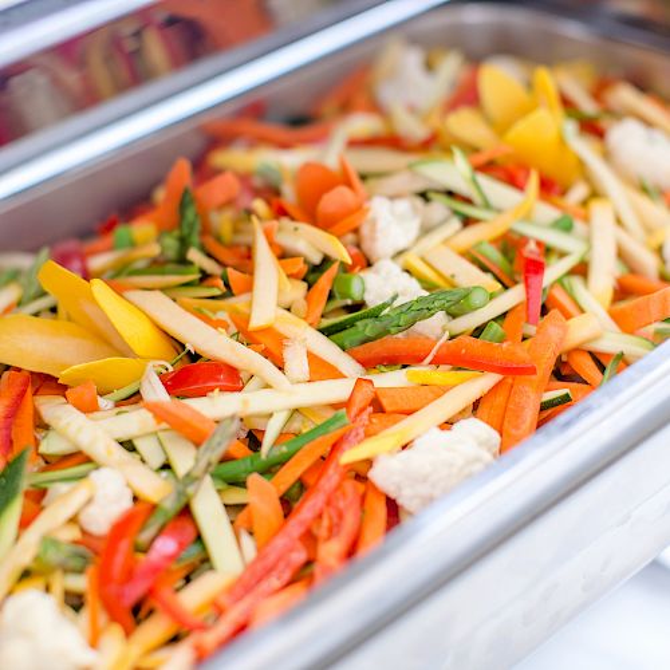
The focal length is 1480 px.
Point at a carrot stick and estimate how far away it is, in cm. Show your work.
Location: (532, 383)
Edge pixels: (505, 450), (558, 311)
Apparent size = √((558 − 505)² + (450 − 311)²) = 149 px
Physical size ≈ 5.5 cm
Distance from the camera = focal length × physical size / apparent size = 1480 × 5.5 / 149 = 54.6 cm
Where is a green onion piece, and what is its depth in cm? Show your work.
Location: (275, 453)
Edge pixels: (217, 481), (347, 420)
Apparent size = √((347 − 217)² + (481 − 420)²) = 144 px
Physical size ≈ 5.1 cm
Distance from the camera = focal length × physical size / apparent size = 1480 × 5.1 / 144 = 52.4 cm
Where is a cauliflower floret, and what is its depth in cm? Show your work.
Location: (436, 464)
Edge pixels: (381, 489), (497, 433)
Apparent size = √((497 − 381)² + (489 − 433)²) = 129 px
Physical size ≈ 4.4 cm
Distance from the camera = focal length × physical size / apparent size = 1480 × 4.4 / 129 = 50.5 cm
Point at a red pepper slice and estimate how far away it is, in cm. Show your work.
Location: (121, 563)
Edge pixels: (111, 618), (130, 508)
Apparent size = √((130 − 111)² + (618 − 508)²) = 112 px
Physical size ≈ 3.7 cm
Distance from the camera = focal length × physical size / apparent size = 1480 × 3.7 / 112 = 48.9 cm
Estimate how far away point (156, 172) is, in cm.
72.3
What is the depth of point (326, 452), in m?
0.524
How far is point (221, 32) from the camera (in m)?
0.669
